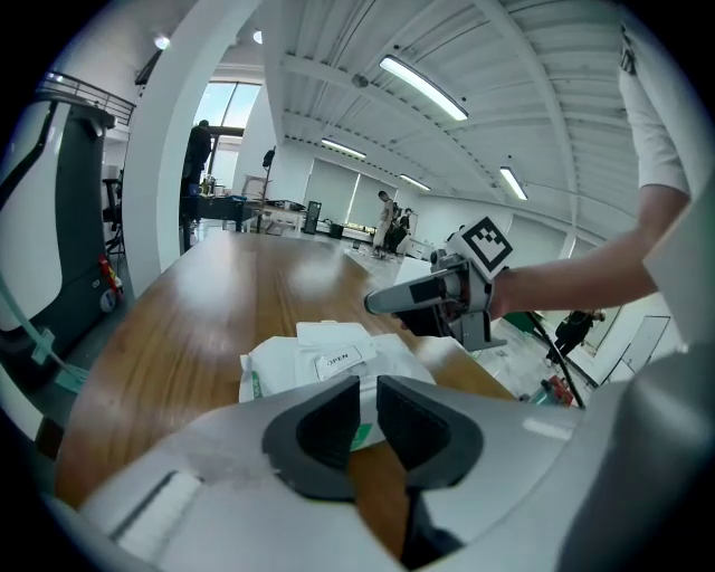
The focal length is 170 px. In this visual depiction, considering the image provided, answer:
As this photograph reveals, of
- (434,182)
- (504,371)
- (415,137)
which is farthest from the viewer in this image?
(434,182)

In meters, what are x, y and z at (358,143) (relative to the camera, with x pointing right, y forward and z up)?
(-0.106, 3.512, 3.772)

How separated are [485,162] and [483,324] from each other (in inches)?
162.63

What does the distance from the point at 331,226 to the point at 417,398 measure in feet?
19.59

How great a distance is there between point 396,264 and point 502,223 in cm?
317.2

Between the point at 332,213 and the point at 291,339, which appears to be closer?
the point at 291,339

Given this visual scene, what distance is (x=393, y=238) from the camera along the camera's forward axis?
5462mm

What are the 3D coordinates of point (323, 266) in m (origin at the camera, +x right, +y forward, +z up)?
(-0.129, 0.551, 0.080)

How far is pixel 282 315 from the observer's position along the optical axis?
26.9 cm

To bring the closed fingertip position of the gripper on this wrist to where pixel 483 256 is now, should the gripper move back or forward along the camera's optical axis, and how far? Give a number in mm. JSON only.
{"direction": "forward", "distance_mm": 47}

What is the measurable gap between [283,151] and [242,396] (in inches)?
247.94

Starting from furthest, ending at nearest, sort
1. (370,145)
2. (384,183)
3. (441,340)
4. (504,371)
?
(384,183)
(370,145)
(504,371)
(441,340)

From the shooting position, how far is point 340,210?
213.44 inches

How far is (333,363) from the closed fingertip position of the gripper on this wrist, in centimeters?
4.5

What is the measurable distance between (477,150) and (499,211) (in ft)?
7.28

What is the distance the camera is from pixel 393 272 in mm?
3793

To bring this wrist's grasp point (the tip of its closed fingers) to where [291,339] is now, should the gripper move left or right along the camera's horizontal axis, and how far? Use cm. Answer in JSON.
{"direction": "left", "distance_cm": 8.3}

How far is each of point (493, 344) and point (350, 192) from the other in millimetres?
6074

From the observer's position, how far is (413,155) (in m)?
3.37

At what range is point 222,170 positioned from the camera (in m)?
3.77

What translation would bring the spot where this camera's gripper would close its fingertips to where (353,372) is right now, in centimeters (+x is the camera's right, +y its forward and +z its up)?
(-1.5, 2.5, -1.6)

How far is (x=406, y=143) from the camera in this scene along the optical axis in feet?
9.68

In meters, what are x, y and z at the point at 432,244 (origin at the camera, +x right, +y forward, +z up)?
(2.367, 5.299, 1.559)

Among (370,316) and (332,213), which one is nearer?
(370,316)

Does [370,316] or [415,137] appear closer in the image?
[370,316]

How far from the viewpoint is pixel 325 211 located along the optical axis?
5330 millimetres

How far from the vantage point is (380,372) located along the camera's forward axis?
0.467 feet
